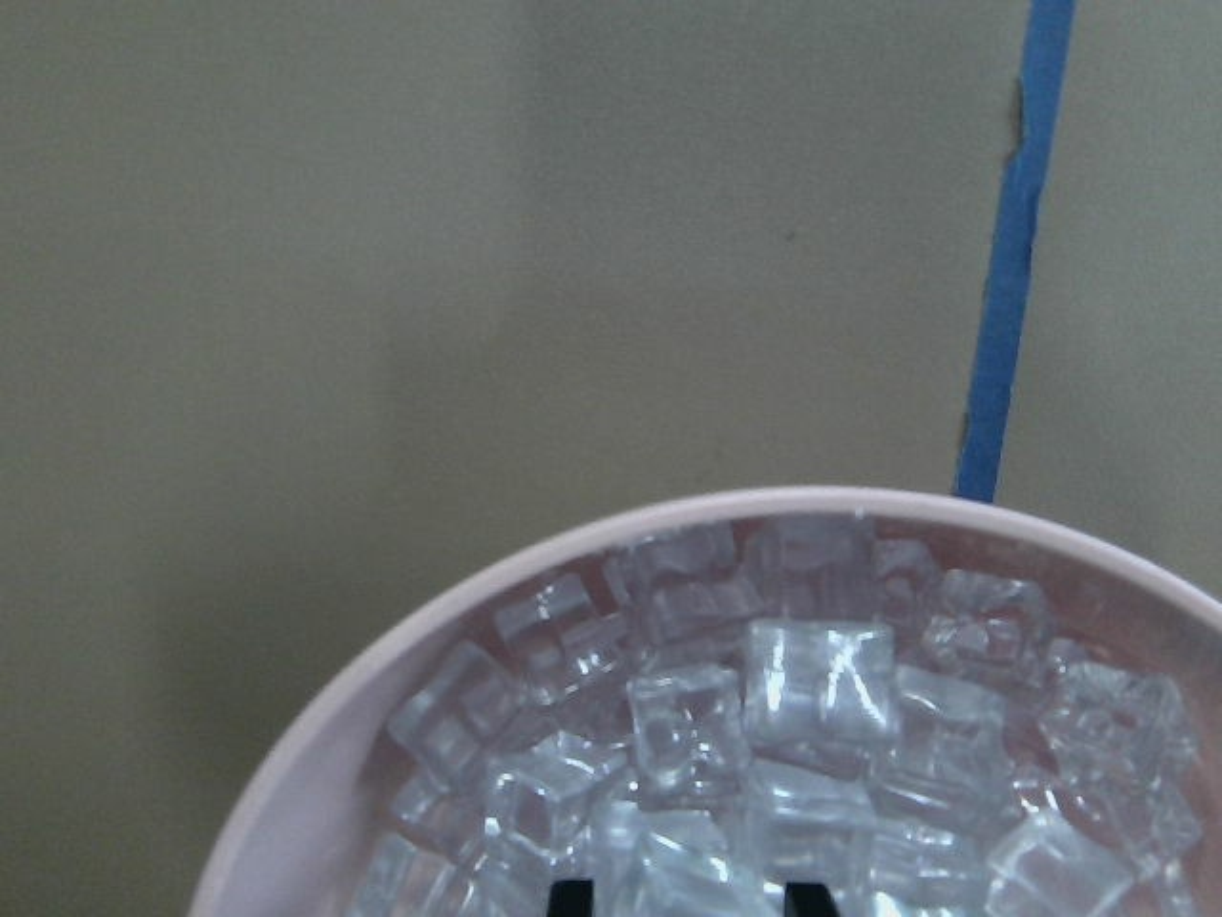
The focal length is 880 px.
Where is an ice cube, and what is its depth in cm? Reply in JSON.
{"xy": [1051, 870], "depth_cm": 17.2}
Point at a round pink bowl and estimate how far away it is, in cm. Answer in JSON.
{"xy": [291, 849], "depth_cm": 15.7}
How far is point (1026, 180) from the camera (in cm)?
20.7
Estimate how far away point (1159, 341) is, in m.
0.212
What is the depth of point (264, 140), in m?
0.211
